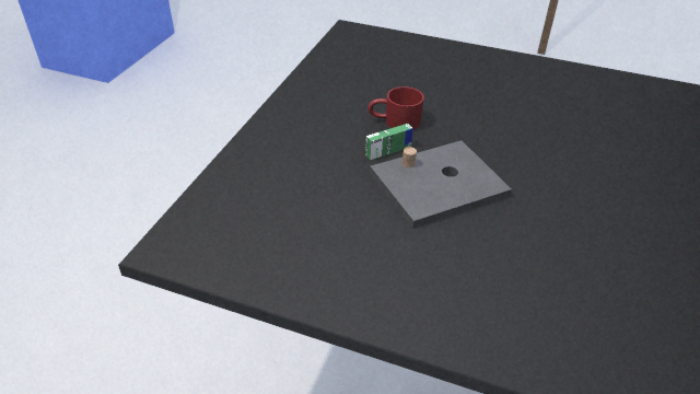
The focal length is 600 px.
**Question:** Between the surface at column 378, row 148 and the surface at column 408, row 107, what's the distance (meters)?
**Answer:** 0.118 meters.

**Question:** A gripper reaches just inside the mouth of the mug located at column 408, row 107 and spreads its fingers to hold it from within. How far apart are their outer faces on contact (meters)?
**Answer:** 0.072 meters.

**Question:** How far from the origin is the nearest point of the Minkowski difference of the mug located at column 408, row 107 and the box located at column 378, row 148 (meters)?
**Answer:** 0.037 meters.

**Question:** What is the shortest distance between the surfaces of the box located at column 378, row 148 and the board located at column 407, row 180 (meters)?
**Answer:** 0.035 meters.

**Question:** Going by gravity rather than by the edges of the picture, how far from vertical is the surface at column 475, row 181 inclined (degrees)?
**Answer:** 90°.

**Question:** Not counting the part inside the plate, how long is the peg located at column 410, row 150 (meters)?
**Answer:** 0.031 meters.

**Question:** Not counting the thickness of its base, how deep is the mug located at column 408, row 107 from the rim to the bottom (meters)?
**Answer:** 0.059 meters.

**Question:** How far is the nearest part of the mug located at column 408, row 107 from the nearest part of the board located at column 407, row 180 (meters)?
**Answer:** 0.092 meters.

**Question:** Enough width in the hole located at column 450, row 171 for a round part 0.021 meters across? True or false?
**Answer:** True.

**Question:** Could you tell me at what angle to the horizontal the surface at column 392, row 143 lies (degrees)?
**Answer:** 90°.

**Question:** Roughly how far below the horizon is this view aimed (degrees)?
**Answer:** 41°.

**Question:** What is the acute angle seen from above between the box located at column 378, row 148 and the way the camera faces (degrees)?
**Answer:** 60°.

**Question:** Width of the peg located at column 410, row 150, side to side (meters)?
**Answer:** 0.025 meters.

